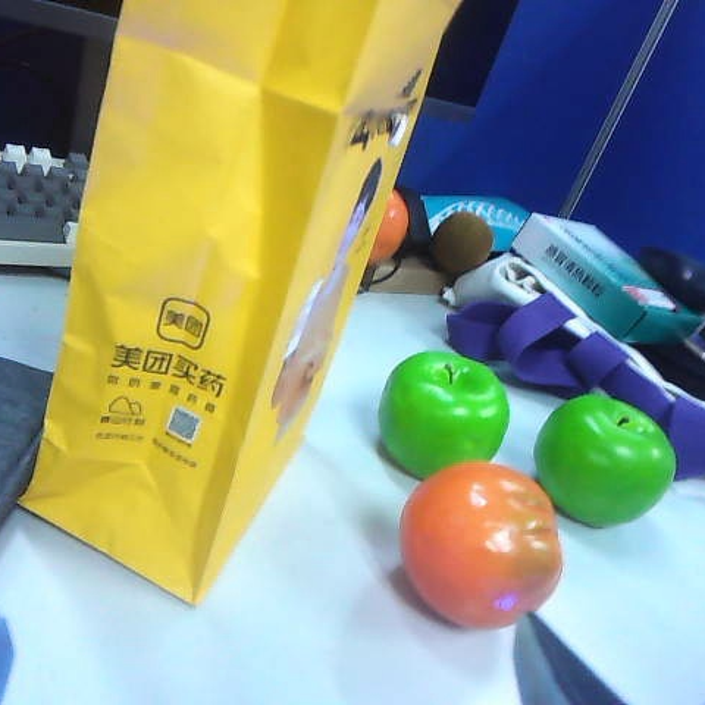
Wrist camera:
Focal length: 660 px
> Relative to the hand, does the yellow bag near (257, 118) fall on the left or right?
Left.
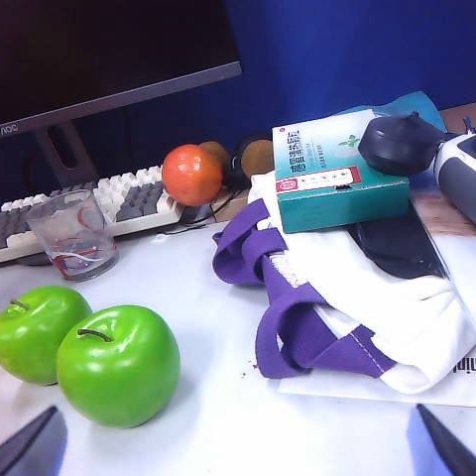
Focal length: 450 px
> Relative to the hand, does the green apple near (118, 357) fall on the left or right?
Left.
